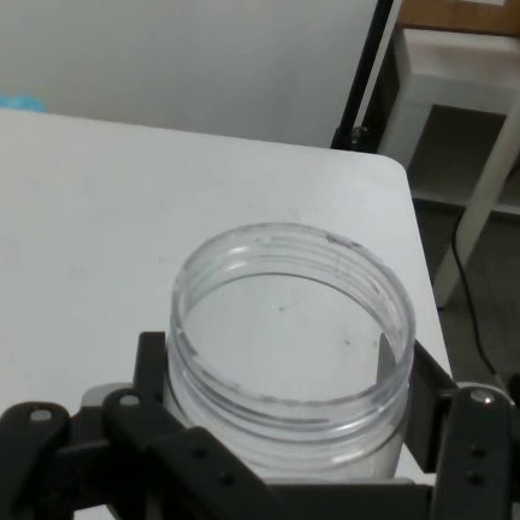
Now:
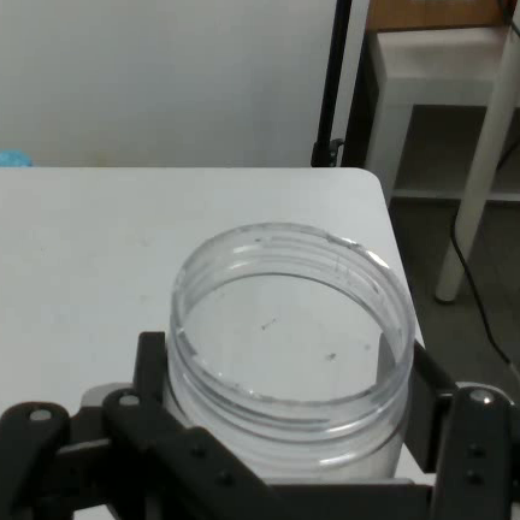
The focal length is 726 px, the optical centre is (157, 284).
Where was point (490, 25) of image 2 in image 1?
[517, 36]
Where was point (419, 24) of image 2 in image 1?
[447, 25]
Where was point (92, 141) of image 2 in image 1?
[104, 102]
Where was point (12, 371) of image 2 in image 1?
[20, 319]
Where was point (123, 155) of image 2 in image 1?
[133, 121]
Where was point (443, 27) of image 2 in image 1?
[470, 30]
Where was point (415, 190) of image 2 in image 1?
[422, 192]
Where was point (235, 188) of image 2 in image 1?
[259, 162]
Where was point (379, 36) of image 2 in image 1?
[406, 32]
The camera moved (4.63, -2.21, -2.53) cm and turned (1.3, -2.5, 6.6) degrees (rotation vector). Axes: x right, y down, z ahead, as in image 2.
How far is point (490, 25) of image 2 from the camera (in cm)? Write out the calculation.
In image 1: (517, 36)
Lens distortion: small
Without the rotation = (517, 36) rotated by (-1.3, 2.5, -6.6) degrees = (523, 7)
Disparity in x = 523 − 490 = 33 px
Pixels from centre = 523 − 157 = 366 px
Depth = (focal length × move right − pixels from centre × move ahead) / disparity = (726 × 4.63 − 366 × (-2.53)) / 33 = (3361.38 − (-925.98)) / 33 = 4287.36 / 33 = 129.9 cm
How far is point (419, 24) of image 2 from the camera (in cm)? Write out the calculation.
In image 1: (447, 25)
Lens distortion: small
Without the rotation = (447, 25) rotated by (-1.3, 2.5, -6.6) degrees = (450, 5)
Disparity in x = 450 − 419 = 31 px
Pixels from centre = 450 − 157 = 293 px
Depth = (focal length × move right − pixels from centre × move ahead) / disparity = (726 × 4.63 − 293 × (-2.53)) / 31 = (3361.38 − (-741.29)) / 31 = 4102.67 / 31 = 132.3 cm
